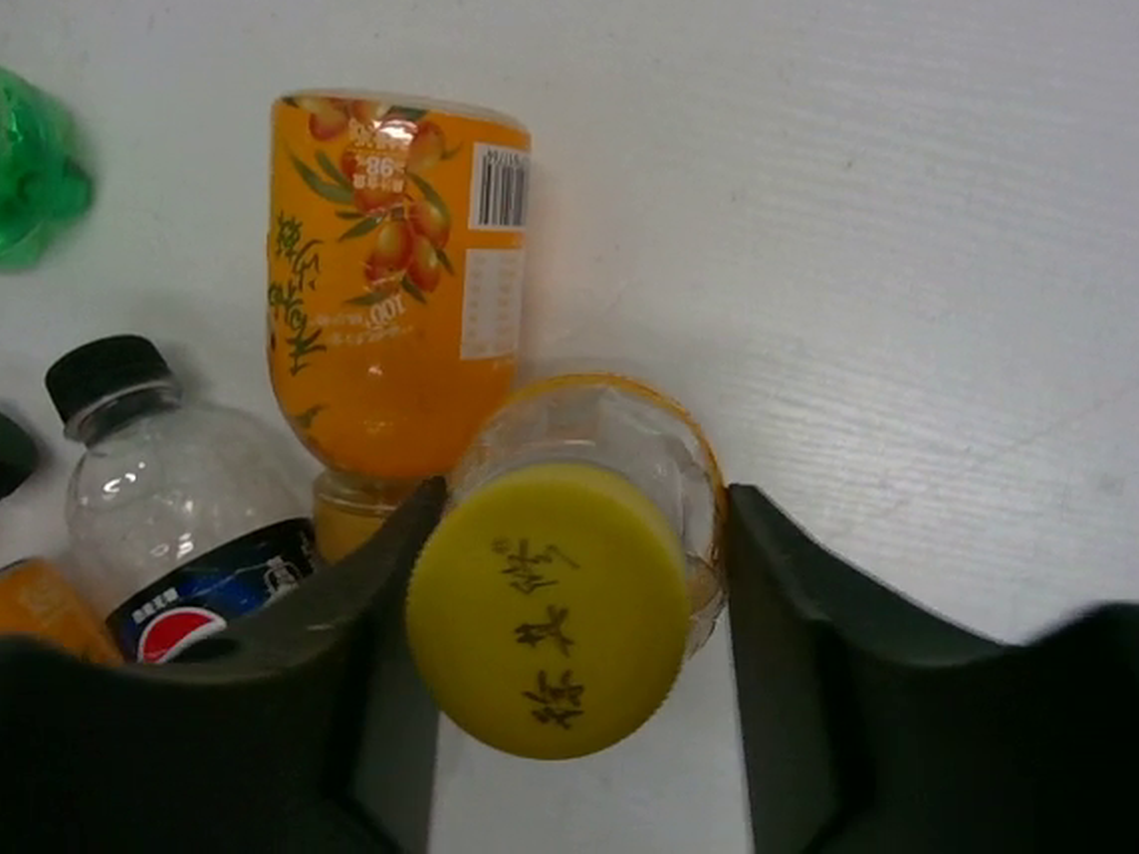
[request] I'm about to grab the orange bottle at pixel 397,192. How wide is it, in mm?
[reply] 60mm.
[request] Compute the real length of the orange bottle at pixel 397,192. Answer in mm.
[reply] 96mm.
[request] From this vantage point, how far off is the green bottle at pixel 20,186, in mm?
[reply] 228mm.
